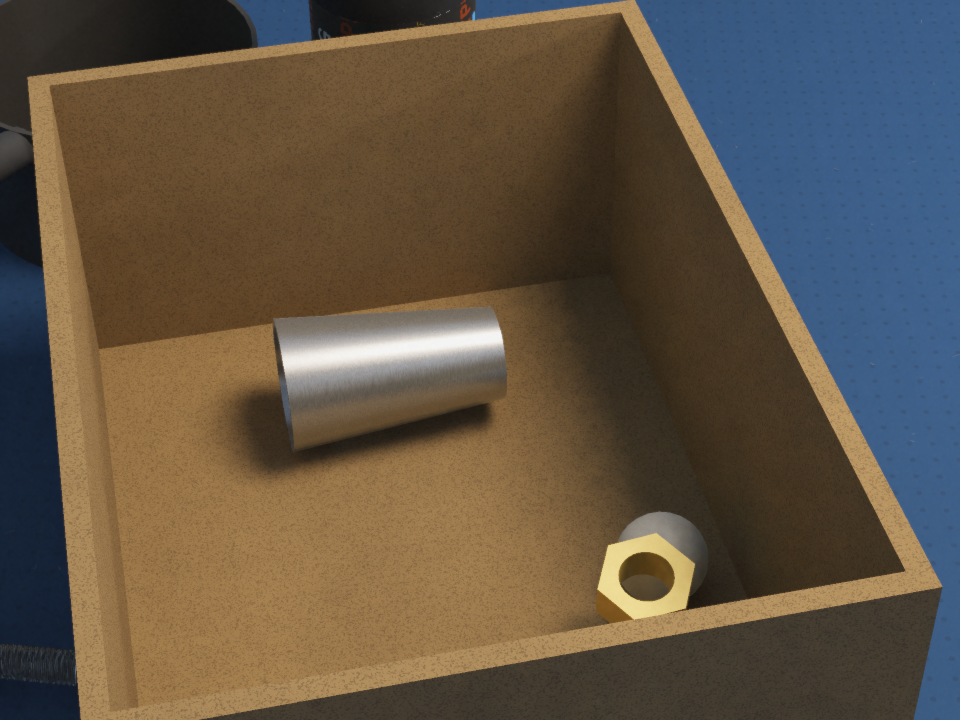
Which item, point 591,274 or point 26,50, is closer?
point 591,274

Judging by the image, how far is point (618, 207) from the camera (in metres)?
1.042

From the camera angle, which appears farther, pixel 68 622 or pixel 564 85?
pixel 564 85

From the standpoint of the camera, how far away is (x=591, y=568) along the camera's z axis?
92.3 cm

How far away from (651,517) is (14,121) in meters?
0.499

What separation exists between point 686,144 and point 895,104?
0.360 m

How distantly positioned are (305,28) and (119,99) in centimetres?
35.3

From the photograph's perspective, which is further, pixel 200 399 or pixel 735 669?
pixel 200 399

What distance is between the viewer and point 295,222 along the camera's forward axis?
1.016m

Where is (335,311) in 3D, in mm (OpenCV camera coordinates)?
(-78, -26, 1061)

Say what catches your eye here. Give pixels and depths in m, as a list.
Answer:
- nut [641, 562]: 0.864 m

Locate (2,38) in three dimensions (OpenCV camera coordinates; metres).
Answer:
(-0.276, -0.186, 1.137)

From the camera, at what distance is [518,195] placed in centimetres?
103.5

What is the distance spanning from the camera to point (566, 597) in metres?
0.909

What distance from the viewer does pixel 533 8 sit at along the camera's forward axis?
1.296 meters

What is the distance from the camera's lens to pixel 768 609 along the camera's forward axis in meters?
0.684

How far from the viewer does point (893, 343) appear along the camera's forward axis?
104.3 centimetres

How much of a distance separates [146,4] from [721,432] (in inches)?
18.47
